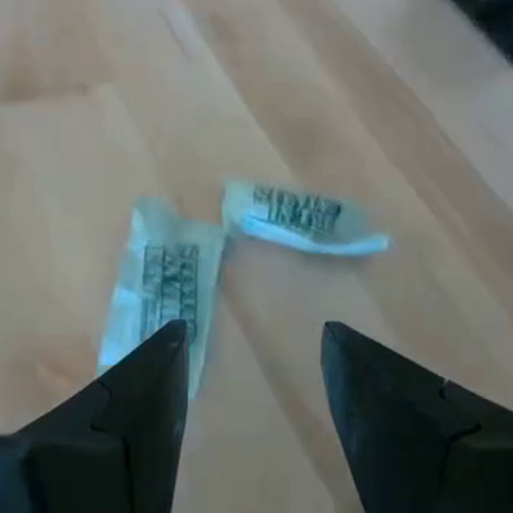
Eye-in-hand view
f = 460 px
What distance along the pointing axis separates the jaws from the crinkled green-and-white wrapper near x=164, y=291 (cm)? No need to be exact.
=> 3cm
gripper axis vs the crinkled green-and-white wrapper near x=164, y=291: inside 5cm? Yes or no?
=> yes
